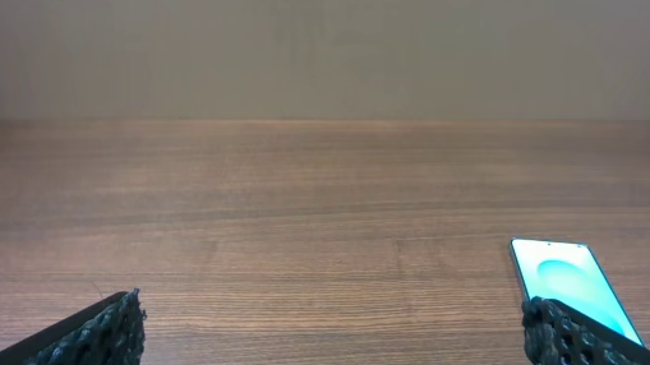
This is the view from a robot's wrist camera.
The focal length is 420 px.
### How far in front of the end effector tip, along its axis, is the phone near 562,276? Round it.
Approx. 20 centimeters.

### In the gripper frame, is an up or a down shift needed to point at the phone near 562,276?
Down.

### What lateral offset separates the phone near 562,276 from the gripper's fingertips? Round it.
Right: 18 centimeters.

